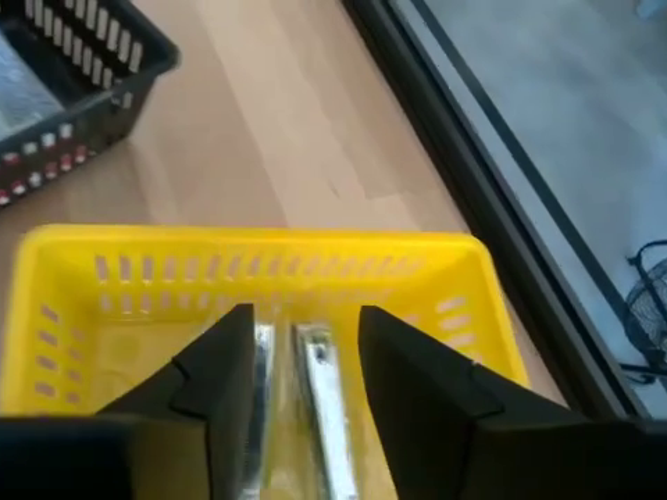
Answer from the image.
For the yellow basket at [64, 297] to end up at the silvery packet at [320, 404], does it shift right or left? right
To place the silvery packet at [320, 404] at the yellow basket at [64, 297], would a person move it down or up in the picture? up
